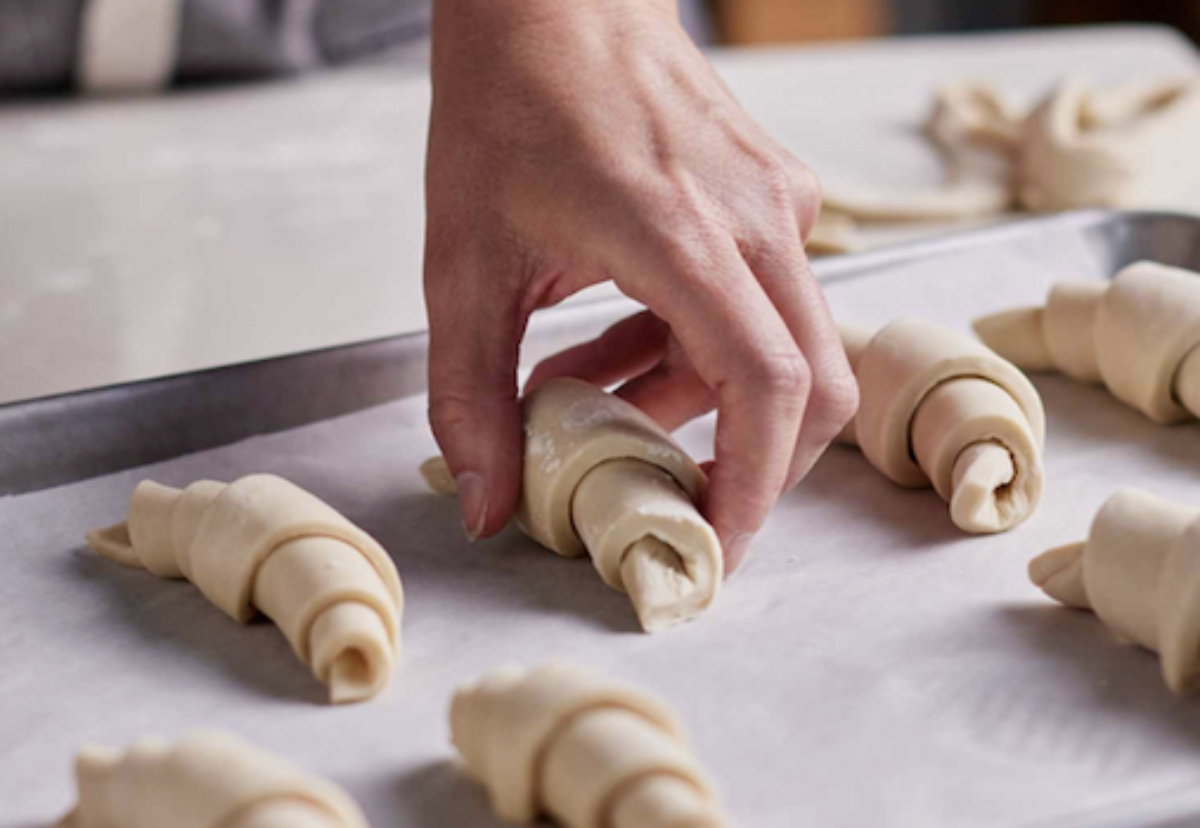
What's the depth to the raw dough at pixel (273, 571)?
Answer:
Somewhere near 589 millimetres.
From this vantage point, how far off is point (614, 209)?
Answer:
Maybe 601 millimetres.
For this image, is point (538, 166) less than 1000 millimetres away from the camera? Reply YES or NO.
Answer:
YES
